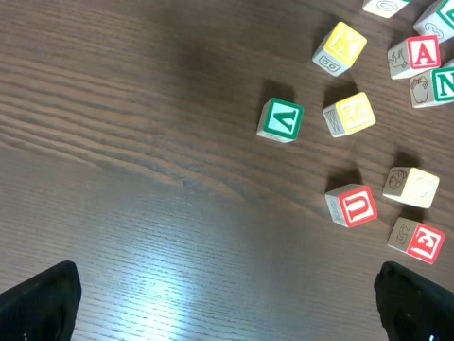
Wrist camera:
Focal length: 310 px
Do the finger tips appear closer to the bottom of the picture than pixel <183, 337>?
No.
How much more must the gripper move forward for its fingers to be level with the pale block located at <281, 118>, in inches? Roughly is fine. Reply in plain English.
The fingertips would draw even with the pale block located at <281, 118> after a forward move of 7 in.
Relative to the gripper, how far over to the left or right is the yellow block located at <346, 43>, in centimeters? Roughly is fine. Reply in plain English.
The left-right offset of the yellow block located at <346, 43> with respect to the end effector is 11 cm right.
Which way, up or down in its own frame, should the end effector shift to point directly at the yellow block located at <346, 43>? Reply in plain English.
For pointing at the yellow block located at <346, 43>, the required vertical shift in the gripper frame is up.
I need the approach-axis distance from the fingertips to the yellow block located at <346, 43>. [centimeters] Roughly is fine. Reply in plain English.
In the pointing direction, the distance still to close between the jaws and the yellow block located at <346, 43> is 22 cm.
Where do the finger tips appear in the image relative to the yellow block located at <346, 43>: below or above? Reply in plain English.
The finger tips appear below the yellow block located at <346, 43> in the image.
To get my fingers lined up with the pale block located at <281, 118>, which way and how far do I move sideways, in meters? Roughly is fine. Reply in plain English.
The lateral offset of the pale block located at <281, 118> from the gripper fingertips is 0.05 m right.
